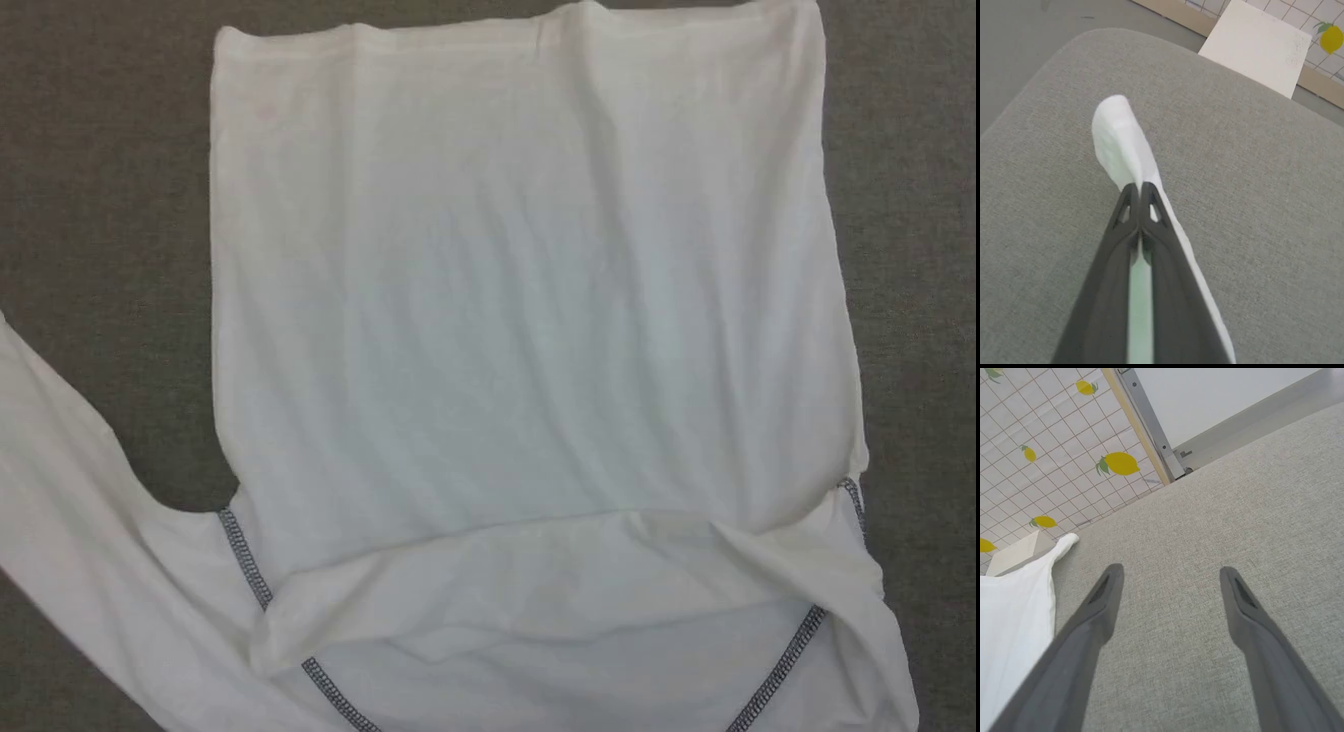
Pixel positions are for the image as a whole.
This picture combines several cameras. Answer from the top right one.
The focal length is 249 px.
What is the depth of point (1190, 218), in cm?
20.1
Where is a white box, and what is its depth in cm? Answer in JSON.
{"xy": [1255, 46], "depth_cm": 57.5}
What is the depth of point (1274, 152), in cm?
23.2
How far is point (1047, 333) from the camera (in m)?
0.165
